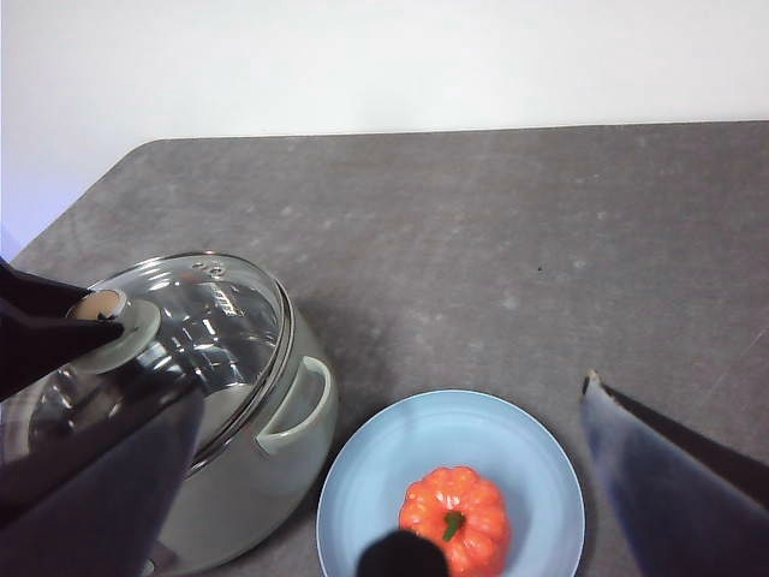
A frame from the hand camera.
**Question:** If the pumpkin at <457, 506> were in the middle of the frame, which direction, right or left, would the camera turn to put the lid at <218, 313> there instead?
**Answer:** left

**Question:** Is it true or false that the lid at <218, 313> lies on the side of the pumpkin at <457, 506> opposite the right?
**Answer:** true

